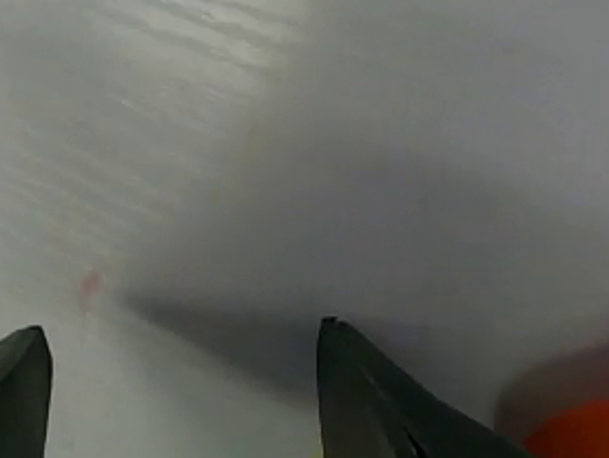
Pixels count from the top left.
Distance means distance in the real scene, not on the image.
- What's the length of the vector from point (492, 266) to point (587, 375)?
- 2.3 centimetres
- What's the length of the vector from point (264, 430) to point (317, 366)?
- 2.3 centimetres
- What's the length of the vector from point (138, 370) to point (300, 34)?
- 7.5 centimetres
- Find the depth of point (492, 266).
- 13.8 centimetres
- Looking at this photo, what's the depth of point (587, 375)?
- 14.1 centimetres
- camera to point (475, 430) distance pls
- 9.8 centimetres
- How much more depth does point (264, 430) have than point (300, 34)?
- 3.4 centimetres
